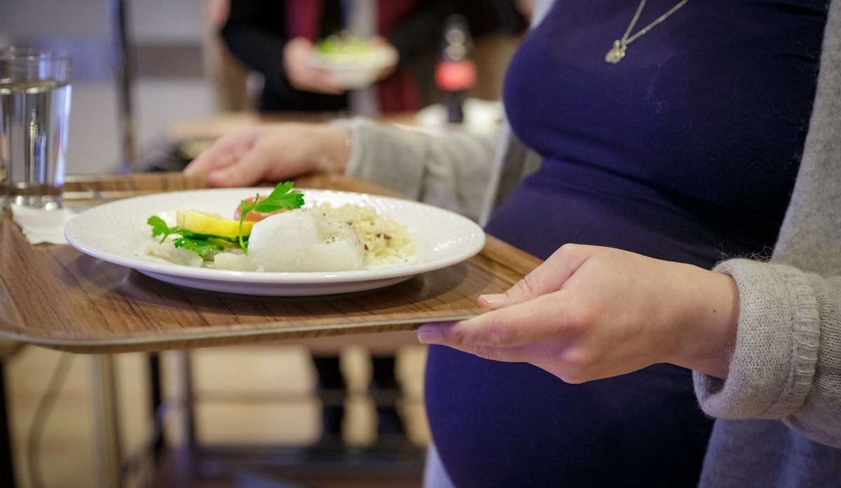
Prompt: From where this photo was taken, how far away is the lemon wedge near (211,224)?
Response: about 78.8 cm

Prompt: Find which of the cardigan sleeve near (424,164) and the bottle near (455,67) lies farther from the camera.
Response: the bottle

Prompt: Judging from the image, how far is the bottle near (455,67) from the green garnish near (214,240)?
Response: about 144.8 cm

